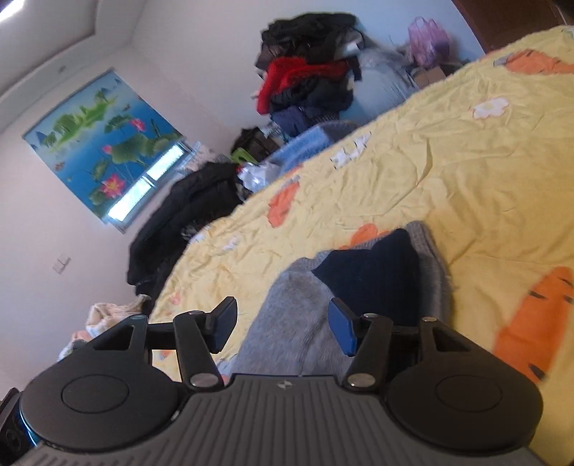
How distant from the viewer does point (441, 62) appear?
1.235m

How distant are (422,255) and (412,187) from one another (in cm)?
12.4

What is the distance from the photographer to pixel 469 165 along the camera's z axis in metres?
0.232

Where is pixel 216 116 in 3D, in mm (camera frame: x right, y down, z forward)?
(-783, -1428, 2792)

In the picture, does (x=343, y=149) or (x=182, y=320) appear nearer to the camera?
(x=182, y=320)

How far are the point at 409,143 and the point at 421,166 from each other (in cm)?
7.2

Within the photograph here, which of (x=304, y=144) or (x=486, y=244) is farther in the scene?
(x=304, y=144)

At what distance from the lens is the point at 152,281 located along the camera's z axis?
1007 mm

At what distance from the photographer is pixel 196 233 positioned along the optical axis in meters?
0.975

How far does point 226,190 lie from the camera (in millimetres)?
974

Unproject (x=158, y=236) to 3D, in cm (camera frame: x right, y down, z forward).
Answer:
(-50.8, -1.3, 100.1)

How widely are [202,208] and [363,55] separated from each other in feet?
4.665

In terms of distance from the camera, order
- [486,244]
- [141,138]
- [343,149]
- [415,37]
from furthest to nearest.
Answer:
[141,138] → [415,37] → [343,149] → [486,244]

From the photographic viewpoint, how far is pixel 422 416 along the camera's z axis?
42 mm

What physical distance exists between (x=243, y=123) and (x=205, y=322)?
3.004 meters

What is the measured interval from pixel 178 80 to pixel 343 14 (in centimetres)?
199.4

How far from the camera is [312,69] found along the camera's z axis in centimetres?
140.9

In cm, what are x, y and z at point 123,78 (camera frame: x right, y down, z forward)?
(-179.5, -180.6, 218.0)

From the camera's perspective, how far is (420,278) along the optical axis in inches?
7.33

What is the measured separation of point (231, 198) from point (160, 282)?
0.420m

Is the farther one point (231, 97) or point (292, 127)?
point (231, 97)

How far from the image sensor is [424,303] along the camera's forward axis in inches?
6.70

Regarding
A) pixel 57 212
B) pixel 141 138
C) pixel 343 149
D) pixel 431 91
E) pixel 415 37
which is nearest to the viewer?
pixel 431 91
